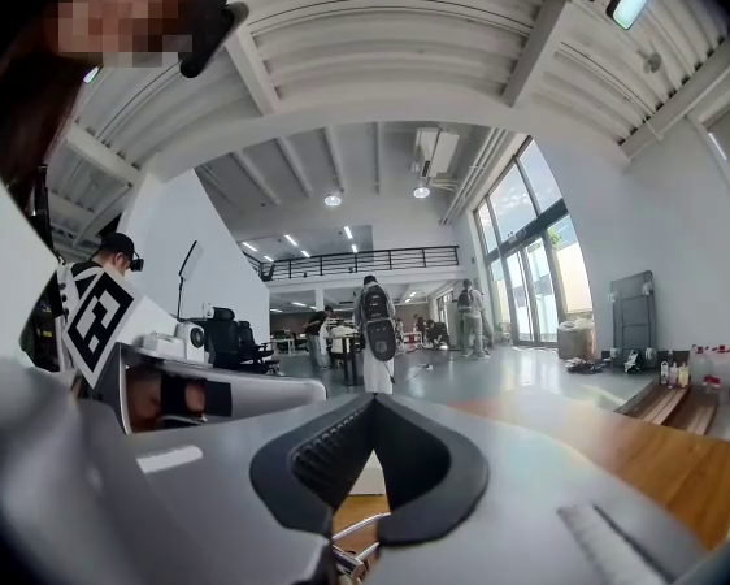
Estimate the camera's range to the spot at 343,146. A rough figure will do.
Roughly 540 centimeters.
If you measured straight from the spot at 379,163 to the spot at 243,151 with a ruler, what would you get? A rough figure will do.
Roughly 442 centimeters.
When you look at this photo, can you tell me which of the two, the spot at 533,232 or the spot at 243,151, is positioned farther away from the camera that took it?
The spot at 243,151.
What is the depth value of the spot at 379,163? A rough figure will do.
Roughly 579 centimeters.
I'm checking: the spot at 278,146 further than 210 centimeters from the camera? Write 1 for yes and 0 for no.
1
Length of the straight line joining the spot at 533,232 and the spot at 340,295? A rough figure will do.
Roughly 663 centimeters.
What's the depth to the spot at 533,195? A rough figure will do.
Roughly 327 centimeters.
What depth does the camera see the spot at 340,295 at? A rough figure will do.
Roughly 782 centimeters.
